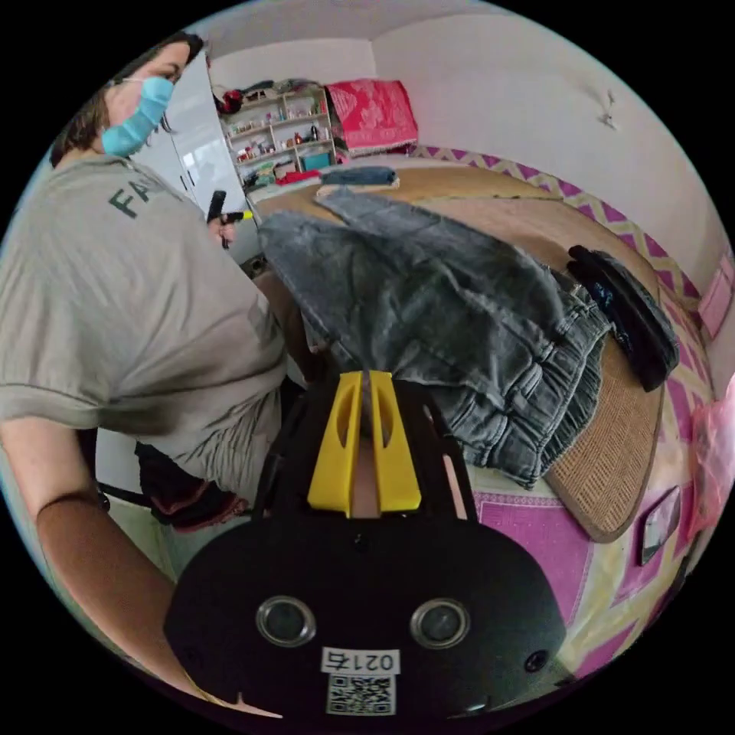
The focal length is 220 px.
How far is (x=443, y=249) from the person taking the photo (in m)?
0.414

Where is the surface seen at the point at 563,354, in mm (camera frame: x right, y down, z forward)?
(268, -28, 236)

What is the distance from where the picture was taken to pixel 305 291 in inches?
14.49

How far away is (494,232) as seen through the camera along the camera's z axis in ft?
1.591

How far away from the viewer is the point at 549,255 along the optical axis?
0.419 m

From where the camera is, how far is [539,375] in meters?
0.231

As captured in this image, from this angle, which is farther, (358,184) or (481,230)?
(358,184)

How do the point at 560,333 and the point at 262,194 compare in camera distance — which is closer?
the point at 560,333

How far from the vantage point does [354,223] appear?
53.2 centimetres

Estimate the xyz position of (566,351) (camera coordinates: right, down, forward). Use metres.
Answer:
(0.276, -0.033, 0.237)

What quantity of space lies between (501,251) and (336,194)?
0.678 m

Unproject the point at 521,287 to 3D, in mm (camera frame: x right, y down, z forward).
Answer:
(260, -152, 312)

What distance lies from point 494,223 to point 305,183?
126.6 centimetres

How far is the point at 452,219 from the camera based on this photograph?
504mm

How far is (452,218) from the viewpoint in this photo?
50.6cm

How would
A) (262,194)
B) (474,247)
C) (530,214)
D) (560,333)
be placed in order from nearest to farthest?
1. (560,333)
2. (474,247)
3. (530,214)
4. (262,194)

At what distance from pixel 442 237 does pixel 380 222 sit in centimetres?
18.2

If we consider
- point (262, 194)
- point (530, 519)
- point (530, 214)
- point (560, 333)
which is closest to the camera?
point (530, 519)

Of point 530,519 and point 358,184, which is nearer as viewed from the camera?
point 530,519

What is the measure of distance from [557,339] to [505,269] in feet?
0.607

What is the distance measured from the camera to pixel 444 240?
17.39 inches

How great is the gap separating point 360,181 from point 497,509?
3.571 feet

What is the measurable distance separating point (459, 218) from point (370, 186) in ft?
1.477
